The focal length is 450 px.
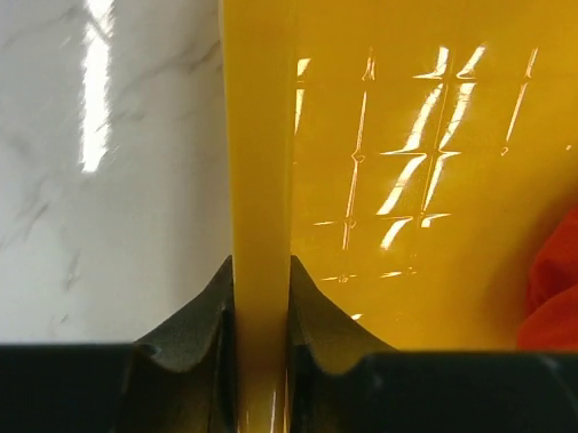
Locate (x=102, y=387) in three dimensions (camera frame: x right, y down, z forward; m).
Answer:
(-0.014, 0.012, 0.032)

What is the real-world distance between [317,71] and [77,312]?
137 millimetres

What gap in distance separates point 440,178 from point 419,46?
0.158 ft

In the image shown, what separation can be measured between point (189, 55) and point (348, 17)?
50 millimetres

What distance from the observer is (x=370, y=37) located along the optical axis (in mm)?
135

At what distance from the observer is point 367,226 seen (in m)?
0.168

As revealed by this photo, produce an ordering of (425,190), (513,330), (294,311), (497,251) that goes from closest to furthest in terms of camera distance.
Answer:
(294,311) → (425,190) → (497,251) → (513,330)

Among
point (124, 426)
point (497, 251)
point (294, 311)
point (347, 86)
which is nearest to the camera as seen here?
point (124, 426)

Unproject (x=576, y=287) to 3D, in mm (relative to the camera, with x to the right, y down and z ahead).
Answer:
(103, 25, 164)

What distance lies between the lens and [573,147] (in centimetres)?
16.9

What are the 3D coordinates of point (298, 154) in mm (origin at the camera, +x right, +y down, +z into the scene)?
(3, -21, 149)

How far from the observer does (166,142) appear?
0.151m

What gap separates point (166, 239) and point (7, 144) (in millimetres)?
63

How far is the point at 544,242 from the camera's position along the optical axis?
0.618ft

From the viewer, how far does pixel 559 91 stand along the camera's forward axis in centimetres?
15.7

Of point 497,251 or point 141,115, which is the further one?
point 497,251

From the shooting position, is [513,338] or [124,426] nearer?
[124,426]

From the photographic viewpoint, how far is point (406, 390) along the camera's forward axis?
32 mm

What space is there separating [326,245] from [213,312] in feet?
0.266

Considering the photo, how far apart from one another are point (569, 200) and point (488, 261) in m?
0.038

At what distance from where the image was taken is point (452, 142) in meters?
0.157

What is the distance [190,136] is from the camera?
0.499ft

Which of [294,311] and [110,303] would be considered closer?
[294,311]
